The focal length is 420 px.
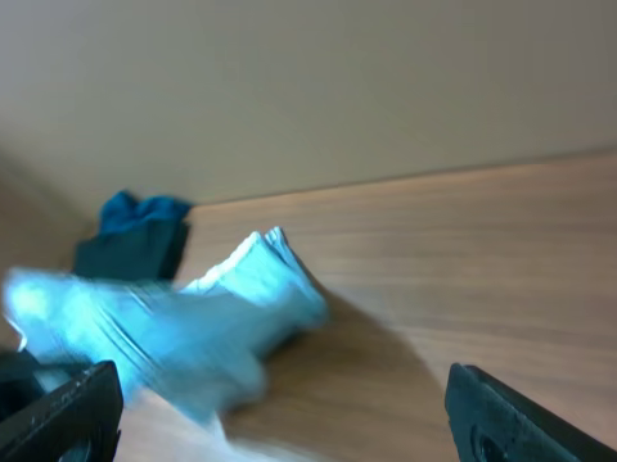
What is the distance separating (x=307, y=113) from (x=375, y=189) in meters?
0.155

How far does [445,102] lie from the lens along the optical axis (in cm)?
48.5

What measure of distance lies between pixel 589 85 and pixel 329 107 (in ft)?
0.912

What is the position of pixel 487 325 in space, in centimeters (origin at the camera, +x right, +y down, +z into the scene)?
(18.0, 9.5, 42.5)

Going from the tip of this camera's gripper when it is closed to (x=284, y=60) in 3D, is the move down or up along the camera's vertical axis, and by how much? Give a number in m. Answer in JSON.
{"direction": "up", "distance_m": 0.237}

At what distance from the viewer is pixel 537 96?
44.9cm

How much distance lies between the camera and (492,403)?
77mm

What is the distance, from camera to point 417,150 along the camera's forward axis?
1.847 ft

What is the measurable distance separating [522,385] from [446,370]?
0.067m

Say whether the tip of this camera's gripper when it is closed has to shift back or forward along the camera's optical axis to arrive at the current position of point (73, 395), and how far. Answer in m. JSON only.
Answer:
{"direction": "back", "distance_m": 0.023}

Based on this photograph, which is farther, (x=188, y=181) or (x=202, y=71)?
(x=188, y=181)

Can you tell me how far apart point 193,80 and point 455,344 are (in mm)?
461

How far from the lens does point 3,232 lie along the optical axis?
916mm

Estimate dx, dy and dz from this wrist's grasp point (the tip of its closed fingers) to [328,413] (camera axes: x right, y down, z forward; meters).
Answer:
(0.025, 0.162, 0.352)

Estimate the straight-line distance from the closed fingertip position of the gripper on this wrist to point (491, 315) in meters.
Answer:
0.389

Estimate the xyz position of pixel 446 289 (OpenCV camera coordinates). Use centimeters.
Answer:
(15.4, 6.5, 47.1)

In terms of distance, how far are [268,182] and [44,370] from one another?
19.34 inches

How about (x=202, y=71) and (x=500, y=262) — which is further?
(x=202, y=71)

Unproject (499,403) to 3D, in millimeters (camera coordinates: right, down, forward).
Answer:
(34, 31, 75)

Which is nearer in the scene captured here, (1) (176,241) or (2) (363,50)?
(2) (363,50)

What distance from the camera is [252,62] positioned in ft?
1.662

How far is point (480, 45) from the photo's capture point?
416mm

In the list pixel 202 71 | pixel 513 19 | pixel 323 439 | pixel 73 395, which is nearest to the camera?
pixel 73 395

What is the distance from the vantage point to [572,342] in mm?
380

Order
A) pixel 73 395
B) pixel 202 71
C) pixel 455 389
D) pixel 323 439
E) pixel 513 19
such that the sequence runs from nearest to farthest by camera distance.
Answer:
pixel 73 395
pixel 455 389
pixel 513 19
pixel 323 439
pixel 202 71

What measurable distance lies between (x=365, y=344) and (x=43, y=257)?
86.9 cm

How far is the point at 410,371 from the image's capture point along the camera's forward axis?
43.3cm
